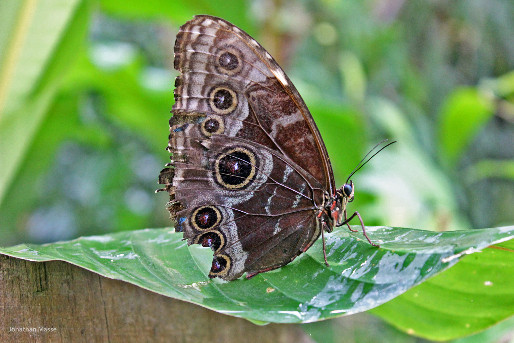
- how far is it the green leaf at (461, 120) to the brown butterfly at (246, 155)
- 26.2 centimetres
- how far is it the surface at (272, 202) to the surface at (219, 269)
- 3.3 centimetres
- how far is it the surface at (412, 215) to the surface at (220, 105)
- 20.7 centimetres
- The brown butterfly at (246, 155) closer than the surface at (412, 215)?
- yes
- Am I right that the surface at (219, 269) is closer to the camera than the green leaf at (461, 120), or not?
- yes
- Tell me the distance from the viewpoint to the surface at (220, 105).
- 19.4 centimetres
